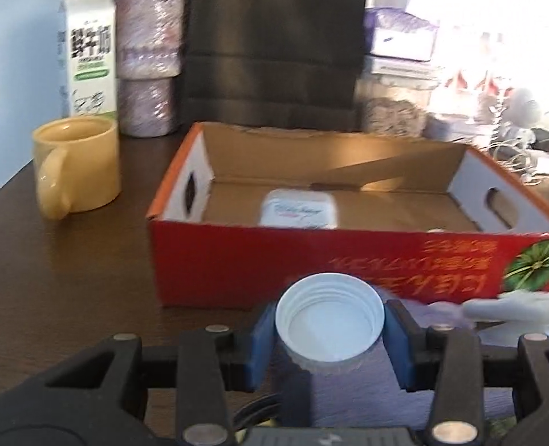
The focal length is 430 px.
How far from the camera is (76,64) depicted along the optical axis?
1.667 feet

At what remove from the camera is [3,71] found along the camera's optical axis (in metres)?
0.663

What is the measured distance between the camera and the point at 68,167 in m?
0.378

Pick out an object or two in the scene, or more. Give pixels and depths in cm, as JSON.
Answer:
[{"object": "red cardboard box", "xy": [243, 264], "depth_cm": 27.7}, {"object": "brown table", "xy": [48, 281], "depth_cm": 31.0}, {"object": "black paper bag", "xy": [276, 24], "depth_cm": 56.7}, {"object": "small white pack", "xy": [298, 210], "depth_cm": 34.5}, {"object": "white open-mouthed container", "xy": [329, 320], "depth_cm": 13.8}, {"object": "yellow mug", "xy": [74, 166], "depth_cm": 38.3}]

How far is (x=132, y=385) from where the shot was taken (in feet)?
0.274

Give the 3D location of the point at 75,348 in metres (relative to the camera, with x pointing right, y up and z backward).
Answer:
(-0.134, -0.083, -0.254)

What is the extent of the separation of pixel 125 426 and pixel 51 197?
342 mm

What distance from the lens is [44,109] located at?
27.69 inches

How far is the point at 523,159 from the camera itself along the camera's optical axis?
632 millimetres

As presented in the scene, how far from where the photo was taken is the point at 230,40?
0.576 meters

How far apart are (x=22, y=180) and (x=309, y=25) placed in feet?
1.459

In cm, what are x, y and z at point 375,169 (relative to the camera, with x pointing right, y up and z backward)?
(11.8, 6.3, -49.1)

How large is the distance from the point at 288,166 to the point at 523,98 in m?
0.520

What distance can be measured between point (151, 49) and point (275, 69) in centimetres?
18.4

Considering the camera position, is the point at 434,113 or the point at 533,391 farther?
the point at 434,113

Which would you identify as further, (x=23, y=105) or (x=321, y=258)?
(x=23, y=105)

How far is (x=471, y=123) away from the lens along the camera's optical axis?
625 millimetres

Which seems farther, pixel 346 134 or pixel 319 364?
pixel 346 134
